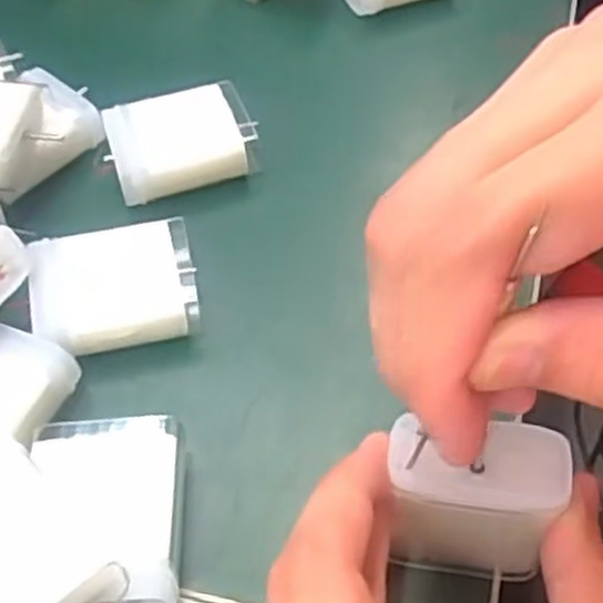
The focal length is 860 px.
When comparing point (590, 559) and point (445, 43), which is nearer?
point (590, 559)

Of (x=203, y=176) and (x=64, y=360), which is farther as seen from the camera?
(x=203, y=176)

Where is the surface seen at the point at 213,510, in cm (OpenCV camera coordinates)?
(-2.5, 5.9, 24.3)

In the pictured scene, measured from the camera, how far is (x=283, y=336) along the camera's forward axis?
0.912 ft

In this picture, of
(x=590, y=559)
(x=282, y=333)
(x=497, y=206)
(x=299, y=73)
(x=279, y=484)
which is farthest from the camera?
(x=299, y=73)

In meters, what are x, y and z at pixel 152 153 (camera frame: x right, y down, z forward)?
(-0.053, -0.053, 0.308)

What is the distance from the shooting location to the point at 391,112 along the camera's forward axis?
13.54 inches

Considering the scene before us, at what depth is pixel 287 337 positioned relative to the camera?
27.8cm

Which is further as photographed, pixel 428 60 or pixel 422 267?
pixel 428 60

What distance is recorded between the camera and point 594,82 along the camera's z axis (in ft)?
0.488

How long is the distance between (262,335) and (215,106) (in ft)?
0.323

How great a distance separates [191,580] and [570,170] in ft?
0.501

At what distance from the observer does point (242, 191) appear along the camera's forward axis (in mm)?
318

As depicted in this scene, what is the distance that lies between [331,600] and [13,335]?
144 millimetres

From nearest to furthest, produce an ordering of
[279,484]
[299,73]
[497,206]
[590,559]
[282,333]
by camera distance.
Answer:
[497,206] < [590,559] < [279,484] < [282,333] < [299,73]

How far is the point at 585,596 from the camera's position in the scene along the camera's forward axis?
0.610 feet

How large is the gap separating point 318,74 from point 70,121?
0.339 ft

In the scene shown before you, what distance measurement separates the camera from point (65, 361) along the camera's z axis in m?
0.256

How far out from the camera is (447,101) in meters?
0.346

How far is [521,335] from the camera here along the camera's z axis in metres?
0.151

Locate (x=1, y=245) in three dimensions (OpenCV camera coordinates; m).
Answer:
(-0.091, -0.017, 0.263)

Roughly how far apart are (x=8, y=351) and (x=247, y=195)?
10.6cm

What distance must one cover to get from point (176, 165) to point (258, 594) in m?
0.151
